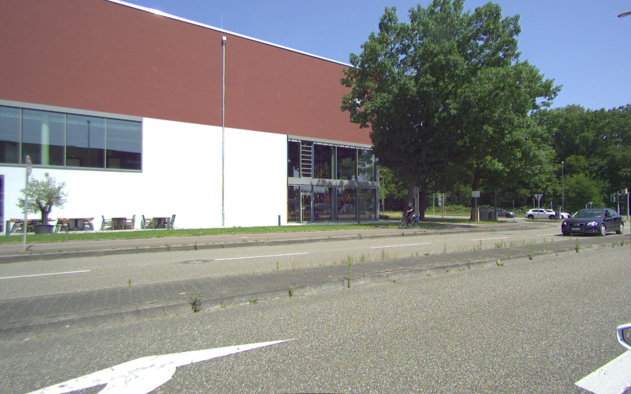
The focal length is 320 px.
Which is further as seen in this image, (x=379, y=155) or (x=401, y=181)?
(x=401, y=181)

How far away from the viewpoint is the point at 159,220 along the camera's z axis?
73.0 feet

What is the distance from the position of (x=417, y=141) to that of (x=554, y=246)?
14357 mm

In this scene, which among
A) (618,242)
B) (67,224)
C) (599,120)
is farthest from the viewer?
(599,120)

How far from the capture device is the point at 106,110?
20.7 metres

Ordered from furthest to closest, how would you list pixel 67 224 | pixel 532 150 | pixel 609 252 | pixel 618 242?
pixel 532 150
pixel 67 224
pixel 618 242
pixel 609 252

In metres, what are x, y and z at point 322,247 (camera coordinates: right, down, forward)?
(0.15, 1.63, 11.35)

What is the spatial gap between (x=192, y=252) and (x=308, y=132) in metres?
19.6

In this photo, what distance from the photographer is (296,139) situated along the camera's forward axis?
2759 centimetres

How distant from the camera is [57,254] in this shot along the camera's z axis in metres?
10.3

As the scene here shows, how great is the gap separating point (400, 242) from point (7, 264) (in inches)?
487

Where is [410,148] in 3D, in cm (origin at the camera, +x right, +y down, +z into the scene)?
(653, -347, 2282)

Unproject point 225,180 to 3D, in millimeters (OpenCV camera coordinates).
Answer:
(-7045, -1398, 24578)

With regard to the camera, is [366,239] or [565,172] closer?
[366,239]

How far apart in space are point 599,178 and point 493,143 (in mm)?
59253

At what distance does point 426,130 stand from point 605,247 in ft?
46.6

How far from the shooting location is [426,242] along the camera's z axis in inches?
511

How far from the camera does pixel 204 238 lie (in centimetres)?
1340

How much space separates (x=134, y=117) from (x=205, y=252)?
15369 millimetres

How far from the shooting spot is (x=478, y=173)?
4073 centimetres

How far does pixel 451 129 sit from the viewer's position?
21.6 meters

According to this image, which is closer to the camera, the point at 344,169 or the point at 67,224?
the point at 67,224

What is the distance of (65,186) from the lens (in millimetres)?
19599
